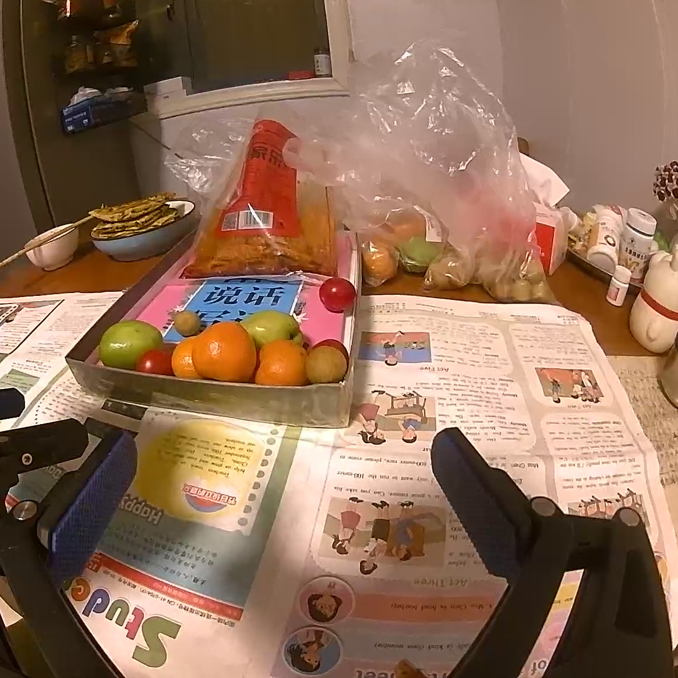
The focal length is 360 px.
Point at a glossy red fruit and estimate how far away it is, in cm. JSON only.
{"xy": [336, 292], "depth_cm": 31.4}
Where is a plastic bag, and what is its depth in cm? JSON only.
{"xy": [268, 221], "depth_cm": 36.8}
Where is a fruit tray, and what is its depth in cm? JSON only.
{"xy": [162, 292], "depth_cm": 39.2}
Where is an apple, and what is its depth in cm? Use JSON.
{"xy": [126, 339], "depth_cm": 25.8}
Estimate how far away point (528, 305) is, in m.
0.31
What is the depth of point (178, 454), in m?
0.22
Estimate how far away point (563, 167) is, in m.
0.91
